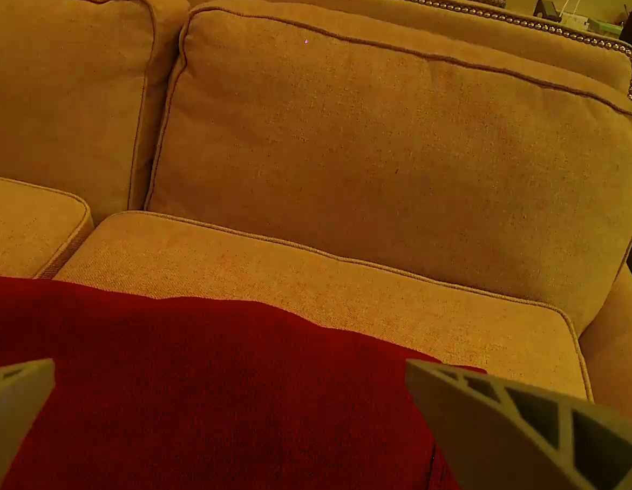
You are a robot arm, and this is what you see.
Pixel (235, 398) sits 30 cm from the camera.
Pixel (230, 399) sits 30 cm from the camera.
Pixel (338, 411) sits 30 cm from the camera.
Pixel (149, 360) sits 31 cm from the camera.
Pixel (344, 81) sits 64 cm from the camera.
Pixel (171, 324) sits 33 cm from the camera.
